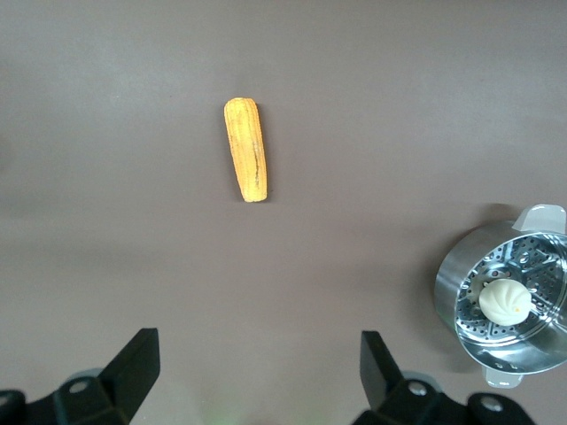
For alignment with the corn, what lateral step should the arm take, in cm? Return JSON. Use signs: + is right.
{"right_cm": -4.4}
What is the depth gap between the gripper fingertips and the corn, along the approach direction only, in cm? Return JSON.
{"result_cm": 35.2}
